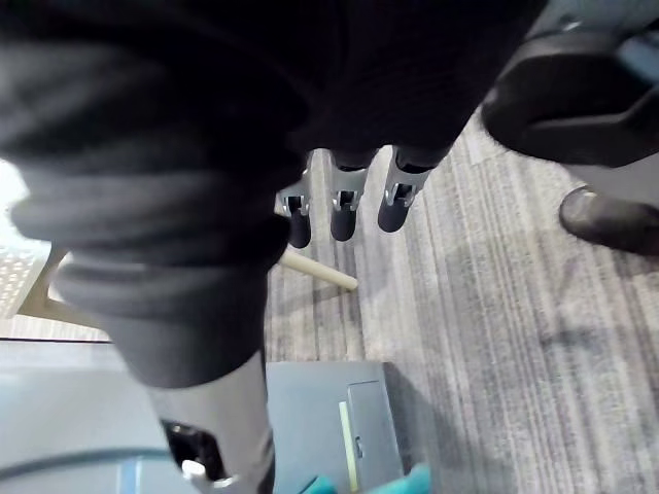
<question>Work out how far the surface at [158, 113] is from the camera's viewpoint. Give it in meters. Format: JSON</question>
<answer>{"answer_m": 0.042}</answer>
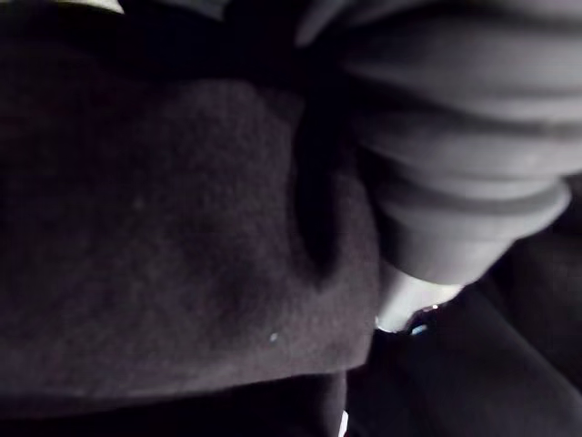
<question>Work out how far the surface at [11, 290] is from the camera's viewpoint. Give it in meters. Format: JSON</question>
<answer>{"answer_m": 0.068}</answer>
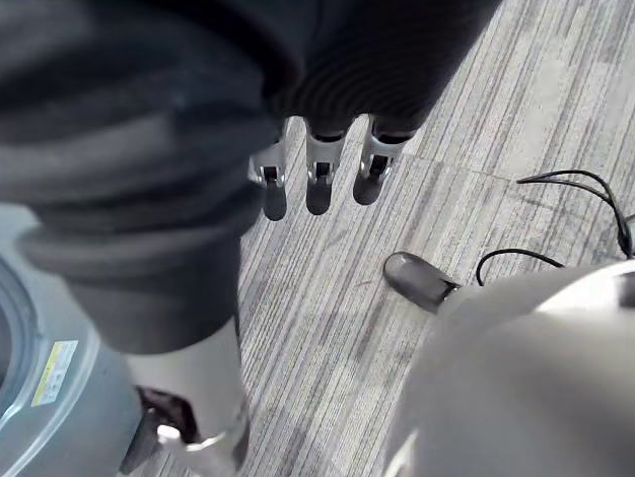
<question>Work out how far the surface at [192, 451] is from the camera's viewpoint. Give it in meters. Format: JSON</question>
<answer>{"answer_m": 0.068}</answer>
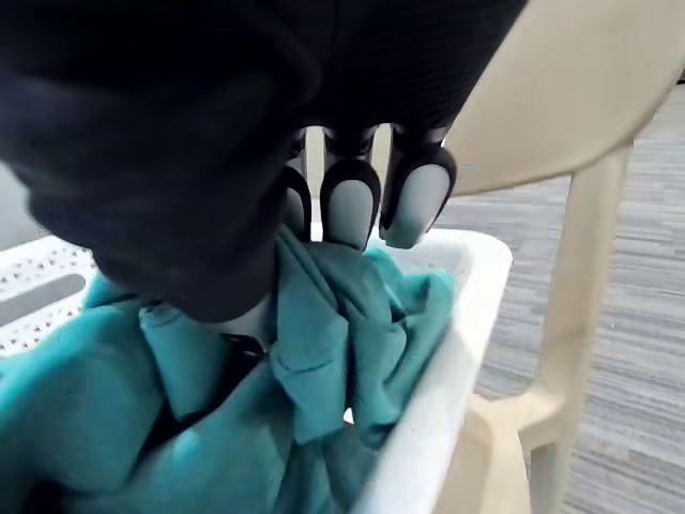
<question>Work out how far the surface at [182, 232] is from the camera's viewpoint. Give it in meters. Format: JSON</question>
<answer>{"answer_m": 0.055}</answer>
